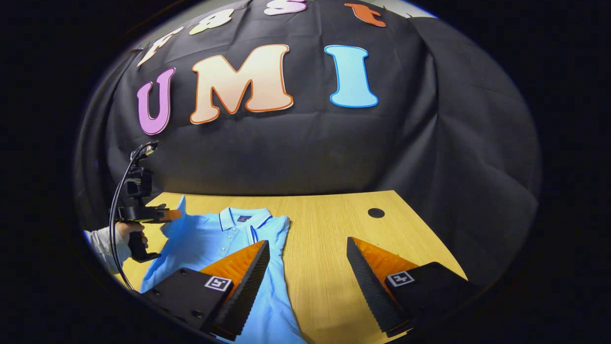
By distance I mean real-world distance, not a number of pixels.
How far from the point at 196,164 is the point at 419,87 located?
38.59 inches

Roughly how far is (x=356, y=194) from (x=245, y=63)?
2.164 feet

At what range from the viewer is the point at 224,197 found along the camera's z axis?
1.875 ft

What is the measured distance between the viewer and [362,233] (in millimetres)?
359

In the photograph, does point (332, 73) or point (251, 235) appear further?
point (332, 73)

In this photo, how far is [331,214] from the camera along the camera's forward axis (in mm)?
452

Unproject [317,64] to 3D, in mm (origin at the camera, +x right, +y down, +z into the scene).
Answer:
(37, -399, 398)

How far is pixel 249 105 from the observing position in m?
0.431

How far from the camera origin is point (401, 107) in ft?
1.507

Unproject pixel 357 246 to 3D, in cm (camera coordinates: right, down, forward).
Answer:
(4.6, 7.4, 11.9)

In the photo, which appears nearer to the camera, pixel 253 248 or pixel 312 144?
pixel 253 248

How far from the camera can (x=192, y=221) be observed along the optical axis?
392 mm

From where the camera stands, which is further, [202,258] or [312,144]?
[312,144]

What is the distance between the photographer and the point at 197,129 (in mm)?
442

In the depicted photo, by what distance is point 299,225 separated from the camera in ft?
1.348

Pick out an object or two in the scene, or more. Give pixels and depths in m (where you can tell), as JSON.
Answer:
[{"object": "shirt", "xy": [209, 239], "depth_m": 0.330}, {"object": "table", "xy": [327, 225], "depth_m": 0.406}, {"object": "cable", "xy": [117, 191]}, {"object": "sleeve", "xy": [175, 225]}]

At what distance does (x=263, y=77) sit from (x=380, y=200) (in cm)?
61.0

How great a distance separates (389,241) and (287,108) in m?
0.511
